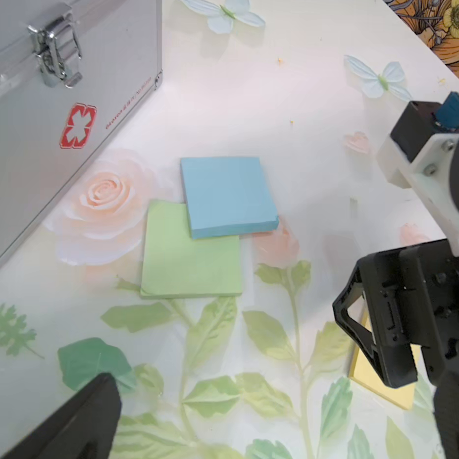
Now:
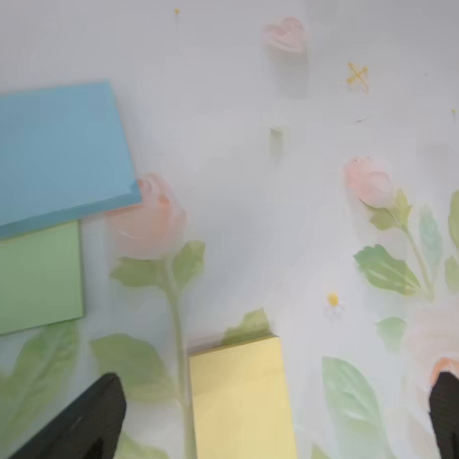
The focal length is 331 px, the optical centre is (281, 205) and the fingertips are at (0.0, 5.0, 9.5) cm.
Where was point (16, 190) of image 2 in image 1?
[214, 209]
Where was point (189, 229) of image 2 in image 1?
[301, 253]
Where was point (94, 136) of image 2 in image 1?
[253, 186]
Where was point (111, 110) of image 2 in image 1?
[261, 173]
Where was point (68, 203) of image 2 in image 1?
[241, 221]
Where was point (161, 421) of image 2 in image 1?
[285, 374]
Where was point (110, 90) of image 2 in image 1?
[259, 162]
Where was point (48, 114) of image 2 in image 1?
[228, 171]
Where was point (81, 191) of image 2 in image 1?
[248, 216]
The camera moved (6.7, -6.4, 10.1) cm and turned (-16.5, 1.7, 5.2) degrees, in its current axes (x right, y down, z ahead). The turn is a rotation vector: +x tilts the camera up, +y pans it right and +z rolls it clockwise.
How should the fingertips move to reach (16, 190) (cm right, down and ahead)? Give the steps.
Match in image 1: (214, 209)
Lens distortion: small
Corrected for the turn = (214, 209) rotated by (16.5, -1.7, -5.2) degrees = (197, 118)
Shift in x = 197 − 16 = 181 px
Pixels from centre = 197 − 281 = -84 px
Depth = (focal length × move right − pixels from centre × move ahead) ÷ shift = (331 × 6.7 − (-84) × 10.1) ÷ 181 = (2217.7 − (-848.4)) ÷ 181 = 3066.1 ÷ 181 = 16.9 cm
Right of the camera = (x − centre x) × depth ÷ focal length = (16 − 281) × 16.9 ÷ 331 = -13.5 cm
Down from the camera = (y − centre y) × depth ÷ focal length = (190 − 205) × 16.9 ÷ 331 = -0.8 cm
Offset = (right, down, depth) − fingertips = (-13.5, -0.8, 16.9) − (0.0, 5.0, 9.5) = (-13.5, -5.8, 7.4) cm
Is that point where the fingertips would close? no
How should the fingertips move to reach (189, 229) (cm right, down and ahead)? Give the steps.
Match in image 1: (301, 253)
Lens distortion: small
Corrected for the turn = (301, 253) rotated by (16.5, -1.7, -5.2) degrees = (291, 156)
Shift in x = 291 − 189 = 102 px
Pixels from centre = 291 − 281 = 10 px
Depth = (focal length × move right − pixels from centre × move ahead) ÷ shift = (331 × 6.7 − 10 × 10.1) ÷ 102 = (2217.7 − 101) ÷ 102 = 2116.7 ÷ 102 = 20.8 cm
Right of the camera = (x − centre x) × depth ÷ focal length = (189 − 281) × 20.8 ÷ 331 = -5.8 cm
Down from the camera = (y − centre y) × depth ÷ focal length = (229 − 205) × 20.8 ÷ 331 = 1.5 cm
Offset = (right, down, depth) − fingertips = (-5.8, 1.5, 20.8) − (0.0, 5.0, 9.5) = (-5.8, -3.5, 11.3) cm
Is that point where the fingertips would close? no
